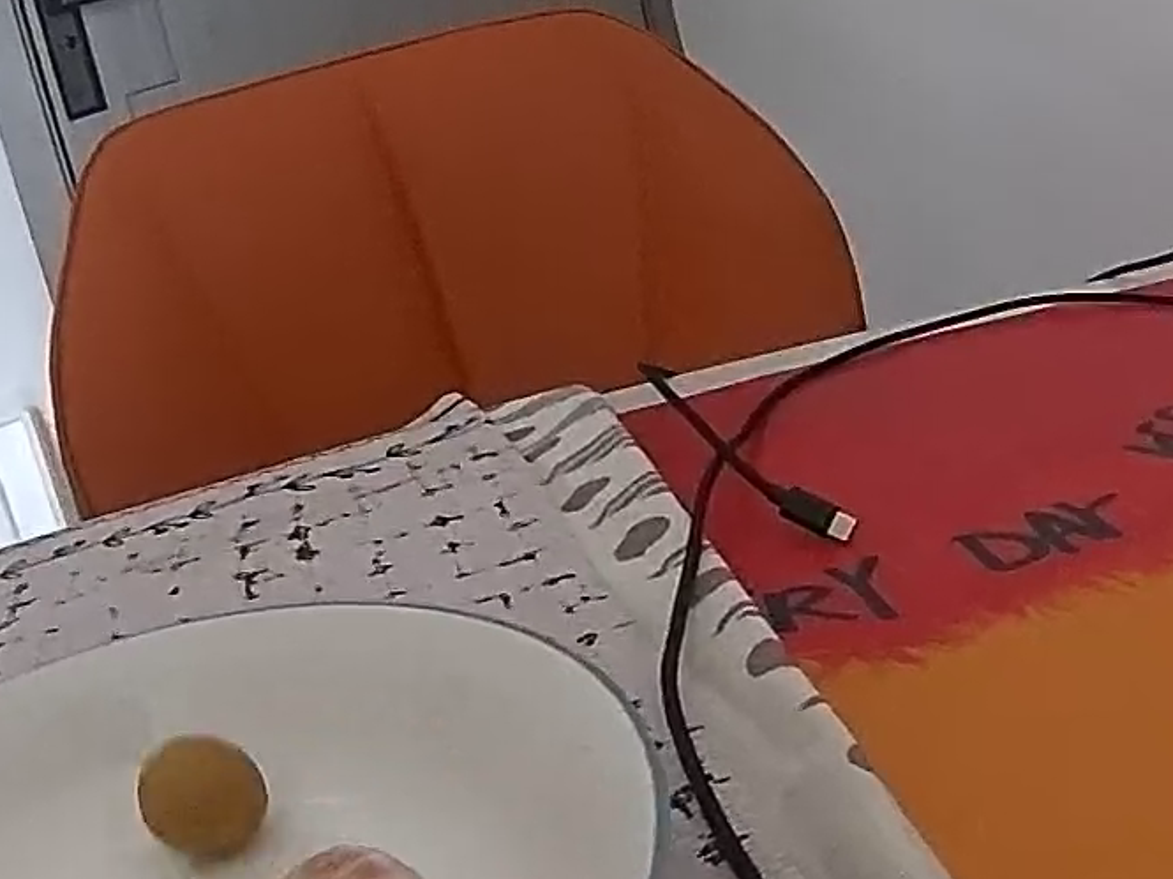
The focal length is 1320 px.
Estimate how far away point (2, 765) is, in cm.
30.1
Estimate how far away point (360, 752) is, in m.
0.282
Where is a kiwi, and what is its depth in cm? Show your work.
Position in the image: (205, 796)
Edges: (136, 798), (267, 798)
Apparent size = 267 - 136 = 131 px
Actual size ≈ 2.8 cm
Depth = focal length * actual size / apparent size = 1320 * 2.8 / 131 = 28.2 cm
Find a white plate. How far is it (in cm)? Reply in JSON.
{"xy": [470, 749], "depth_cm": 26.4}
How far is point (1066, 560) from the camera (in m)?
0.328
